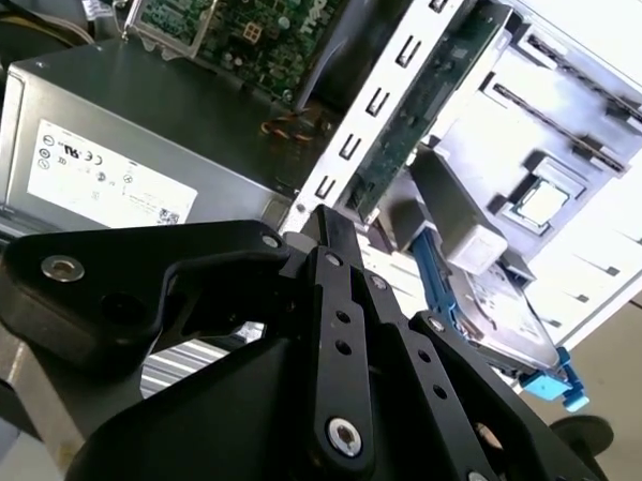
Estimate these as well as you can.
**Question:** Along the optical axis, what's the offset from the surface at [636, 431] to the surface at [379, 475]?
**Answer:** I'd say -180.2 centimetres.

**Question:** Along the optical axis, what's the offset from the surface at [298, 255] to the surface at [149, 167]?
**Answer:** I'd say 8.4 centimetres.

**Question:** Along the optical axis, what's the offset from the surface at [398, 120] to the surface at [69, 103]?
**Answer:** I'd say -13.2 centimetres.

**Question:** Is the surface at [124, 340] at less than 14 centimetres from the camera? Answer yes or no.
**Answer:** yes

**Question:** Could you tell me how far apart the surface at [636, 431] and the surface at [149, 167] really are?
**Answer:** It's about 238.4 centimetres.

